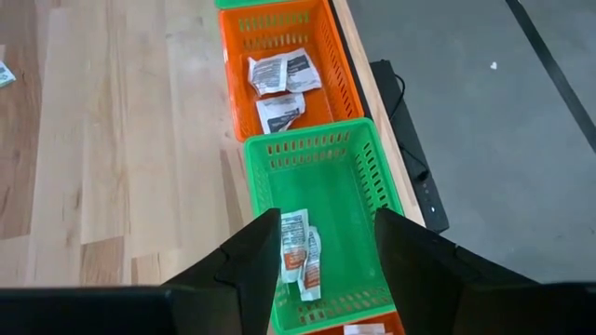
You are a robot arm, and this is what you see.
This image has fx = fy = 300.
Input: How far away along the pointing direction is the orange basket at (272,29) from the gripper fingertips?
Output: Around 267 mm.
Input: How far away along the pointing direction is the green basket at (318,167) from the gripper fingertips?
Output: Around 188 mm.
Input: How far away along the pointing direction is the packet at (294,220) from the gripper fingertips?
Output: Around 149 mm.
Input: The orange basket at (272,29), left or right of the fingertips, and how much?
Output: Left by 46 mm.
Input: how much do i slide the jaws over and up or down so they're lined up on the packet at (294,220)
Output: Left by 19 mm; down by 88 mm.
Input: Which direction along the image's vertical axis must the gripper shift to point at the orange basket at (272,29)?
Output: Up.
